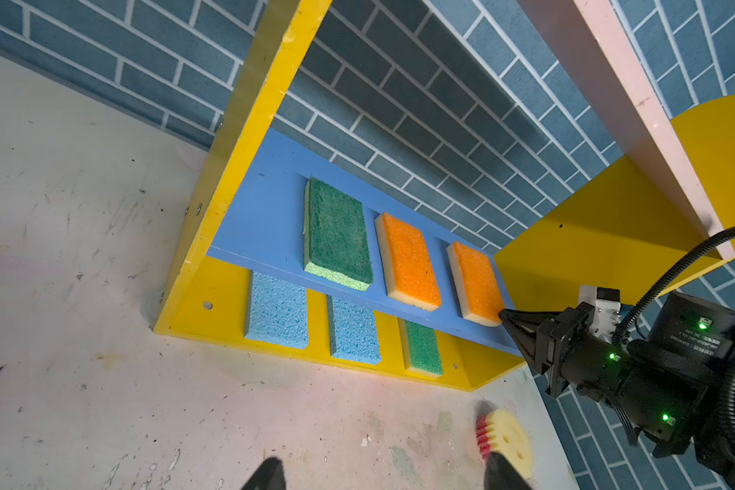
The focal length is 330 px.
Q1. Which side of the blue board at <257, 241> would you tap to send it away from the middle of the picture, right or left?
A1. right

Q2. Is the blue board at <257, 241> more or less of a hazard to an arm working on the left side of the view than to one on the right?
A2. more

